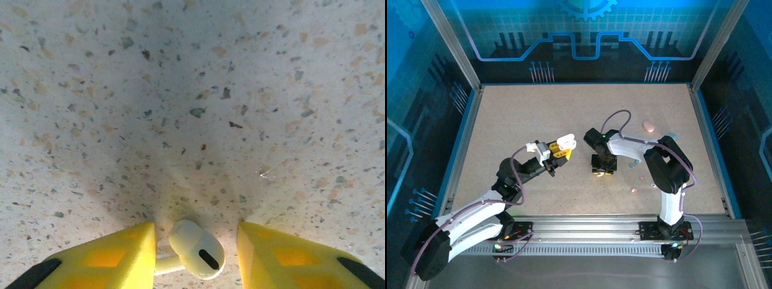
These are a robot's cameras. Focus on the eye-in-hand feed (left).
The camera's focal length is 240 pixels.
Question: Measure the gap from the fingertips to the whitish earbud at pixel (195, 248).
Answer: 8 millimeters

